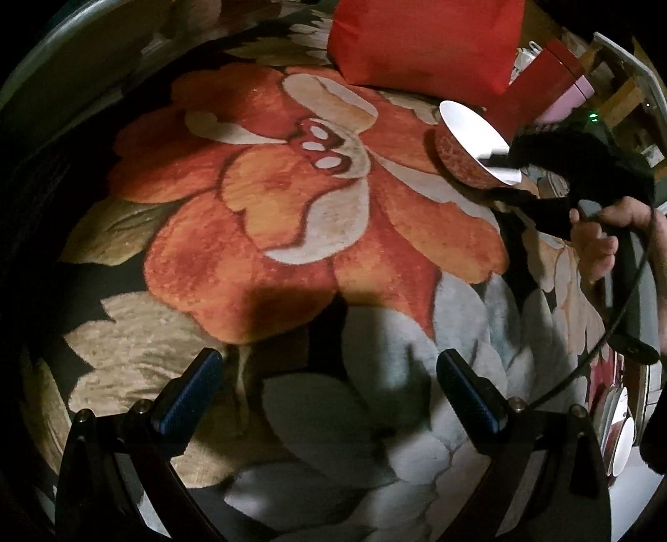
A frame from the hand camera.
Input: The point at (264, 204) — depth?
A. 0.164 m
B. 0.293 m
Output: A.
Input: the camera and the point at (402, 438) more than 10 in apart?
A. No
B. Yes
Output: A.
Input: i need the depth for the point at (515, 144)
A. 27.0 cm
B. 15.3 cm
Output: B.
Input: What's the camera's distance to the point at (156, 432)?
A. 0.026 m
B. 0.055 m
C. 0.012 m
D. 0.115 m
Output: B.
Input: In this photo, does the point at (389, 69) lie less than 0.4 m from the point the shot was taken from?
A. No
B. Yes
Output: B.
